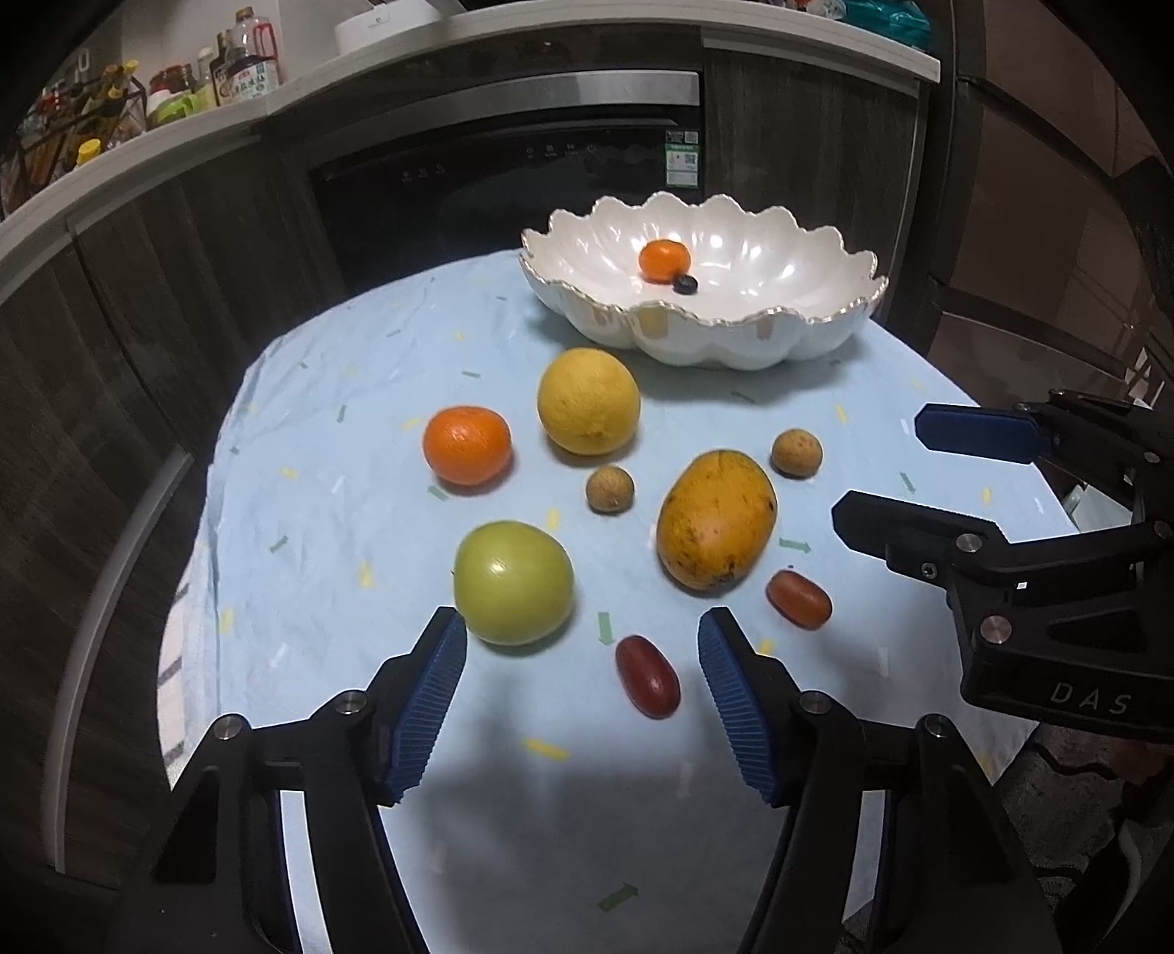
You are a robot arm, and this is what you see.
After turning the printed photo 360 degrees, which side of the mango at (715, 519) is the oven at (513, 175) on, right or left?

Left

Looking from the bottom of the picture upward, is the oven at (513, 175) seen earlier than the mango at (715, 519)?

No

Towing the yellow citrus at (588, 400) and the oven at (513, 175) away from the lens together, is the yellow citrus at (588, 400) the trailing one?

Yes

Suppose a half-photo thumbnail must include the part of the white scalloped bowl at (777, 330). Which half, left or right, should it show?

Right

